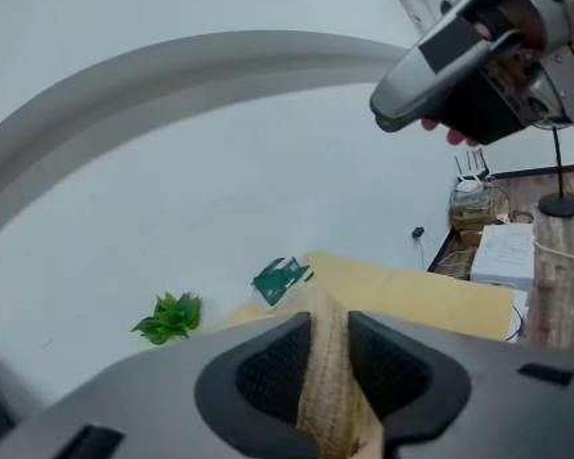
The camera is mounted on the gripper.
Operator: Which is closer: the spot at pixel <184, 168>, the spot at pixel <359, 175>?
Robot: The spot at pixel <184, 168>
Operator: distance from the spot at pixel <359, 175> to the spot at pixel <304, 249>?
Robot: 436 millimeters
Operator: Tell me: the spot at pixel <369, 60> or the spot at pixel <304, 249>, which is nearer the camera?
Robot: The spot at pixel <304, 249>
